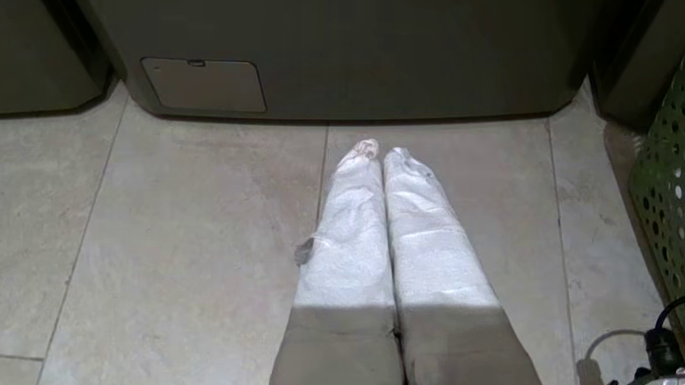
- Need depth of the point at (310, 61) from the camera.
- 74.4 centimetres.
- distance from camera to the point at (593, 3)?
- 67.1 centimetres.
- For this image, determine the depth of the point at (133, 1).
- 66.7 centimetres.
